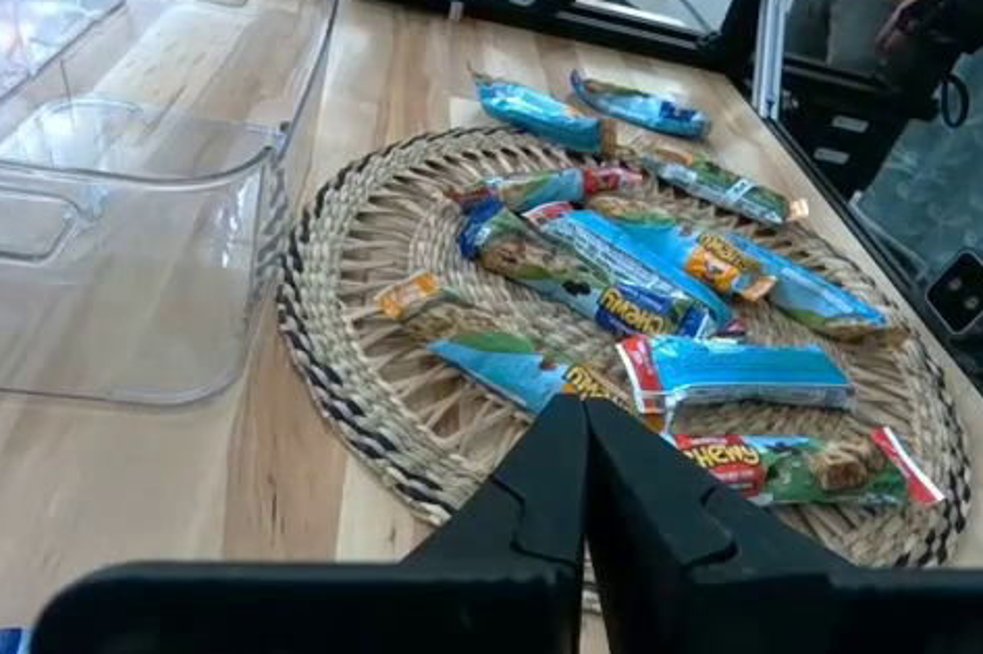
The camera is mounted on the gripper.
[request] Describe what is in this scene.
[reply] Several wrapped snack bars are scattered on and around a round woven mat on a wooden surface. A clear plastic container sits to the left, and black gripper fingers reach in from the bottom. Dark equipment is visible at the upper right.
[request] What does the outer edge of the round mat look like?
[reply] It has a braided texture with dark strands woven among the tan ones.
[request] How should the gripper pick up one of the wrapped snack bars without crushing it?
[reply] Gently, across its narrow width
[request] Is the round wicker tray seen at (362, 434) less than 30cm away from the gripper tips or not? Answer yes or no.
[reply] yes
